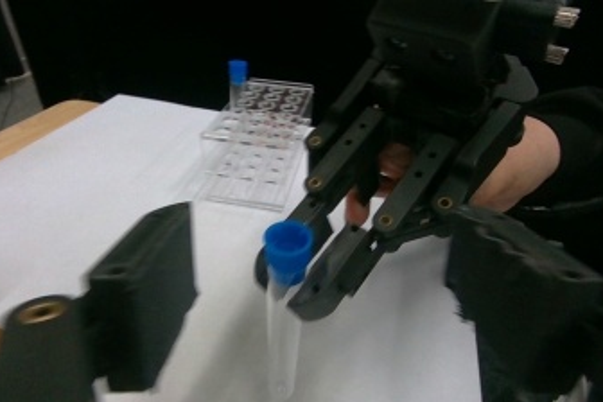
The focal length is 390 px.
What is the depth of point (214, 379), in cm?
24.3
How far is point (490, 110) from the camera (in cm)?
15.9
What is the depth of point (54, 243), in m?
0.33
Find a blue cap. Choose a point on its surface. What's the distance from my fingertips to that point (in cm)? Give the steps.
Where the fingertips would meet: pixel (318, 241), depth ≈ 11.4 cm
Blue cap: pixel (289, 237), depth ≈ 14.8 cm
Ahead = object depth − fingertip depth = 14.8 − 11.4 = 3.4 cm
Right of the fingertips ≈ -0.8 cm
Down from the fingertips ≈ 0.1 cm
Straight-line distance = √(ahead² + right² + down²) = √(3.4² + (-0.8)² + 0.1²) = 3.5 cm
